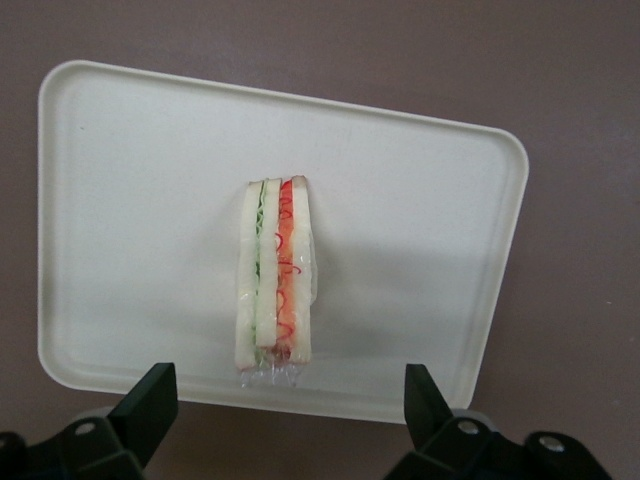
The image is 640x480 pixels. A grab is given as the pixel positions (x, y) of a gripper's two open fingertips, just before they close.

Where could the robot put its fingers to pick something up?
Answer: [[226, 294], [322, 292]]

